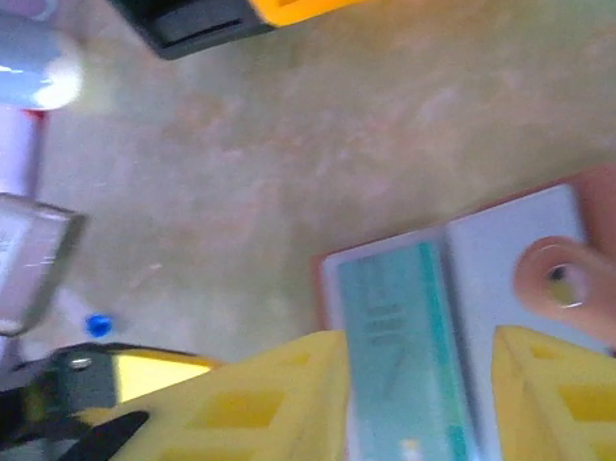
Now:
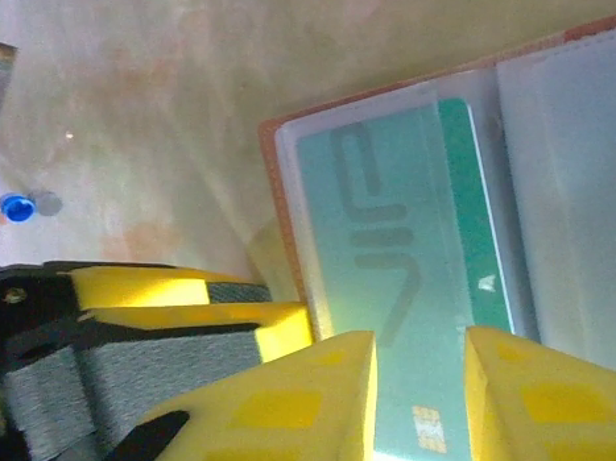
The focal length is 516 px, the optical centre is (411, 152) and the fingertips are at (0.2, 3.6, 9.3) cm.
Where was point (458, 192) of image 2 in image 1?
[429, 296]
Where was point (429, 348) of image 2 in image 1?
[413, 397]
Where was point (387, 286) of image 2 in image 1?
[387, 356]
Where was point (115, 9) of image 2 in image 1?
[210, 178]
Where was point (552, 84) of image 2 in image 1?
[474, 234]
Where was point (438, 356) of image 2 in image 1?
[419, 401]
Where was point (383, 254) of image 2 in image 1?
[385, 336]
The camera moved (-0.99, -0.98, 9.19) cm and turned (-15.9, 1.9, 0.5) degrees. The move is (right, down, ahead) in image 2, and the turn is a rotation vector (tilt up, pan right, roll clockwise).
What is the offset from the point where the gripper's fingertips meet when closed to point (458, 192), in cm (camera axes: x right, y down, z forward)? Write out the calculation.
Same point in image 1: (429, 296)
Lens distortion: small
With the camera's turn undone = (429, 296) rotated by (15.9, -1.9, -0.5) degrees = (412, 149)
Shift in x = 412 - 458 = -46 px
Pixels from centre = 412 - 411 = 1 px
Depth = (focal length * move right - pixels from centre * move ahead) / shift = (516 * (-0.99) - 1 * 9.19) / (-46) = (-510.84 - 9.19) / (-46) = -520.03 / (-46) = 11.3 cm
Right of the camera = (x - centre x) * depth / focal length = (458 - 411) * 11.3 / 516 = 1.0 cm
Down from the camera = (y - centre y) * depth / focal length = (192 - 152) * 11.3 / 516 = 0.9 cm
From the fingertips = (right, down, depth) - fingertips = (1.0, 0.9, 11.3) - (0.2, 3.6, 9.3) = (0.8, -2.7, 2.0) cm
Between the fingers? no
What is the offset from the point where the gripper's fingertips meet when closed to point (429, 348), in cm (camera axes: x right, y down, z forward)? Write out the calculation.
Same point in image 1: (413, 397)
Lens distortion: small
With the camera's turn undone = (413, 397) rotated by (15.9, -1.9, -0.5) degrees = (398, 238)
Shift in y = 238 - 348 = -110 px
Pixels from centre = 238 - 152 = 86 px
Depth = (focal length * move down - pixels from centre * move ahead) / shift = (516 * (-0.98) - 86 * 9.19) / (-110) = (-505.68 - 790.34) / (-110) = -1296.02 / (-110) = 11.8 cm
Right of the camera = (x - centre x) * depth / focal length = (429 - 411) * 11.8 / 516 = 0.4 cm
Down from the camera = (y - centre y) * depth / focal length = (348 - 152) * 11.8 / 516 = 4.5 cm
From the fingertips = (right, down, depth) - fingertips = (0.4, 4.5, 11.8) - (0.2, 3.6, 9.3) = (0.2, 0.9, 2.5) cm
Between the fingers? no
